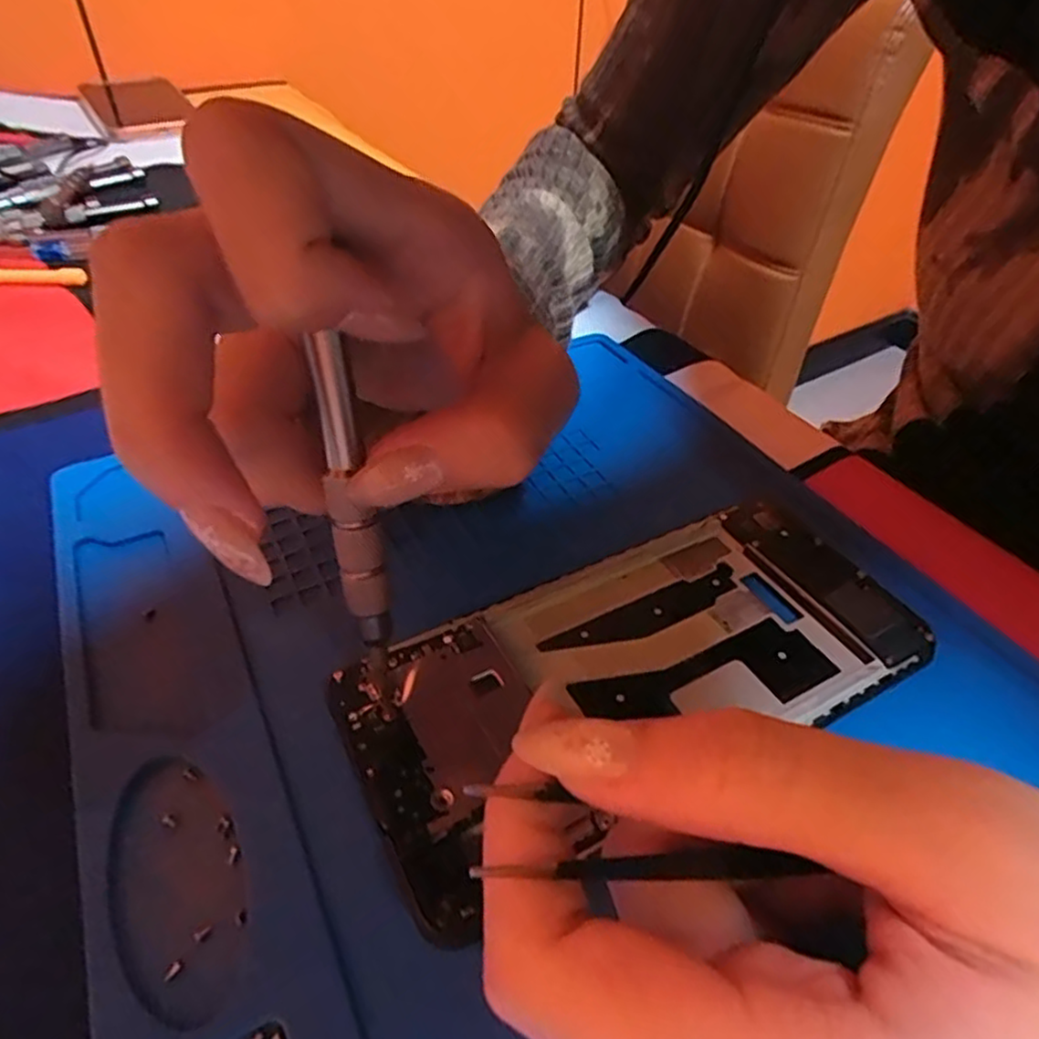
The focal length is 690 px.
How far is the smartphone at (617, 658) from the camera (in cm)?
18.0
